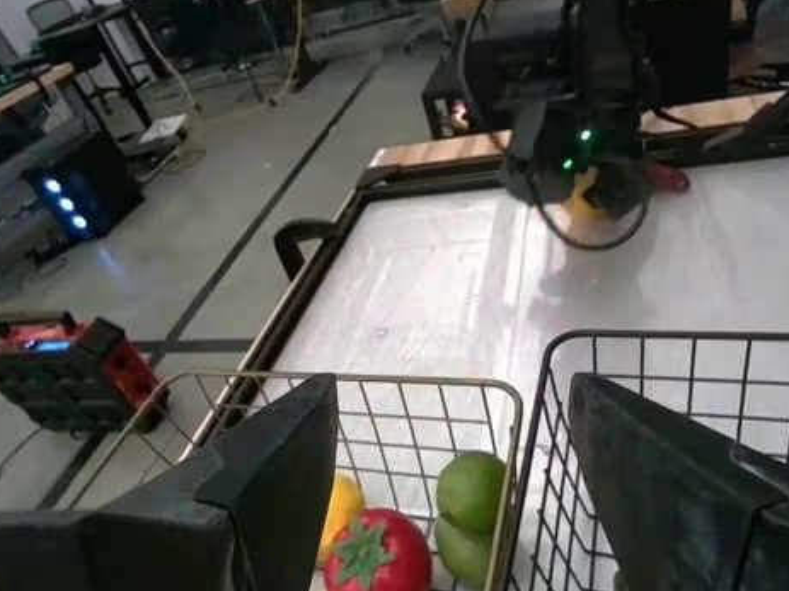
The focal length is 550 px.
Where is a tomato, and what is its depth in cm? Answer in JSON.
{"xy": [380, 556], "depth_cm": 33.1}
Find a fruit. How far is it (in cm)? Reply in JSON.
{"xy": [471, 479], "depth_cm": 34.4}
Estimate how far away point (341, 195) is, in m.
2.900
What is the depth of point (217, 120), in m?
4.562
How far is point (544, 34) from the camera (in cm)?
42.3
